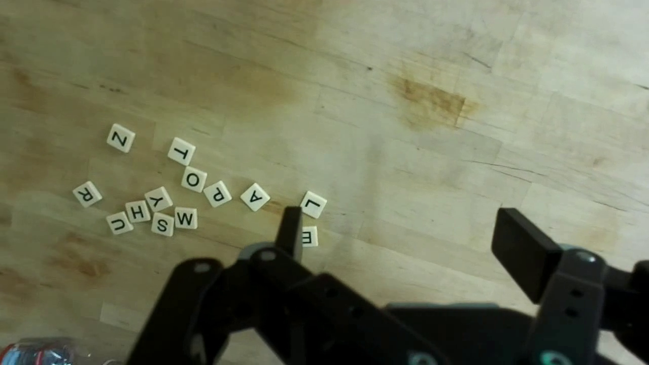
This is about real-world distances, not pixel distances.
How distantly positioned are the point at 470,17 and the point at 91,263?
389 millimetres

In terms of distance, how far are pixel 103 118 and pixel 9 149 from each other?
94mm

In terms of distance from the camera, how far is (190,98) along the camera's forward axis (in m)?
0.30

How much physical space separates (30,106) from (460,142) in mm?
360

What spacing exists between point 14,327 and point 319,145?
361 mm

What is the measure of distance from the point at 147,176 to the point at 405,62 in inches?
9.30

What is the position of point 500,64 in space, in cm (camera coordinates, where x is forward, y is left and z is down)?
(28.2, -13.3, -8.9)

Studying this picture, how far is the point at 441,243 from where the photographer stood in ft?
1.05

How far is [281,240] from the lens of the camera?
0.13 metres

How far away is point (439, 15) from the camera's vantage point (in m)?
0.28

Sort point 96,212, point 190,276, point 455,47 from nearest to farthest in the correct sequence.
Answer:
point 190,276
point 455,47
point 96,212

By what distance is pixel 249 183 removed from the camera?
320 millimetres

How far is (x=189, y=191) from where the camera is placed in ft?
1.07

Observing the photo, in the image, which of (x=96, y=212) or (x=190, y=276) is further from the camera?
(x=96, y=212)

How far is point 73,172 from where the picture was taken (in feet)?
1.08

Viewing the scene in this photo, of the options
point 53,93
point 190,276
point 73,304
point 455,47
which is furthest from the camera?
point 73,304

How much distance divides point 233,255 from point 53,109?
195mm

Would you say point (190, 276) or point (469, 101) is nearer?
point (190, 276)

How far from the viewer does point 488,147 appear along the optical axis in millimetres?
298

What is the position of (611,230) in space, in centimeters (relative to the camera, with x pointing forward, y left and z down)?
(30.7, -23.7, 4.0)

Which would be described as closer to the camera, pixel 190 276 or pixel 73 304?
pixel 190 276

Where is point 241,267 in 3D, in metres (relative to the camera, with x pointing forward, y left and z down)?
(0.117, 0.026, 0.027)

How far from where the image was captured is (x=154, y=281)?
351 mm
